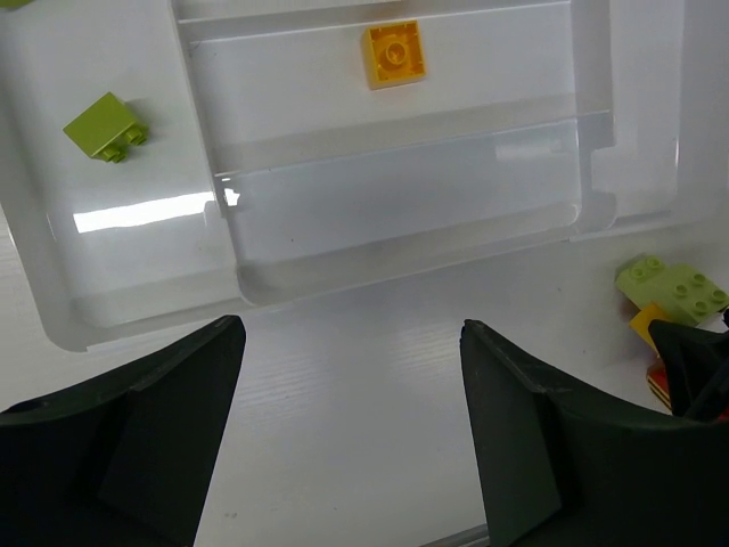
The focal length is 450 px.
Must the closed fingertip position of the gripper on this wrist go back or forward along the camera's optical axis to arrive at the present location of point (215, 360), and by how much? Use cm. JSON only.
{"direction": "back", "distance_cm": 2.6}

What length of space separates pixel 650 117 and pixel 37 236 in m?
0.43

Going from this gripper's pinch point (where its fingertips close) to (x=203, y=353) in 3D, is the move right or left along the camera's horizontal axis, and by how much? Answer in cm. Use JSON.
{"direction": "left", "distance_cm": 3.5}

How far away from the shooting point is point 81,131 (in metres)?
0.23

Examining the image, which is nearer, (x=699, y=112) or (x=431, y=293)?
(x=431, y=293)

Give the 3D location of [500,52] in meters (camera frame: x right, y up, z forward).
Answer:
(0.093, 0.154, 0.305)

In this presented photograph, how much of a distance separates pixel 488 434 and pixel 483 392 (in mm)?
11

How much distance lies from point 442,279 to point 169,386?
0.26 meters

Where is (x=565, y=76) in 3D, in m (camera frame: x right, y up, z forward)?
(0.145, 0.145, 0.320)

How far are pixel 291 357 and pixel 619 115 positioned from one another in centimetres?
30.4

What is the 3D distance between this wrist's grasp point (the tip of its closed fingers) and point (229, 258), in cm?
16.7

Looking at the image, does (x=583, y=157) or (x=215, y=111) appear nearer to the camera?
(x=215, y=111)

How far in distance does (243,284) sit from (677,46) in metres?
0.37

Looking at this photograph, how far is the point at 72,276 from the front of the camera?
0.890 feet

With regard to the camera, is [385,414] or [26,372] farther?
[385,414]

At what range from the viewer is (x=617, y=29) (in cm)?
32.3

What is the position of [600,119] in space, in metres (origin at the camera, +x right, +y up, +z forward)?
(0.164, 0.110, 0.308)

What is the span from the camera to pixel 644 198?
35.6cm

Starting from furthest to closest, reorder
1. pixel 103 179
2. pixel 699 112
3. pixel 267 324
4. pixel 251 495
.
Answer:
pixel 699 112, pixel 251 495, pixel 267 324, pixel 103 179

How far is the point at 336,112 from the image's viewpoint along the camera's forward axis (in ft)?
0.94

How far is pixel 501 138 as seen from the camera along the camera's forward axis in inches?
12.50

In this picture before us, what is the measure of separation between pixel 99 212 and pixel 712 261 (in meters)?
0.48

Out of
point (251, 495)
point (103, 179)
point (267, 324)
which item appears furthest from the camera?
point (251, 495)

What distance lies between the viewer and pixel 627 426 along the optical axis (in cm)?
5.7

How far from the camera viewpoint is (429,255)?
0.32m

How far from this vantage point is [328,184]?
11.65 inches

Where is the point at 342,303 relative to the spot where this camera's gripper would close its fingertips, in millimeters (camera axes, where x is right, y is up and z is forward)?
(-10, -2, 168)
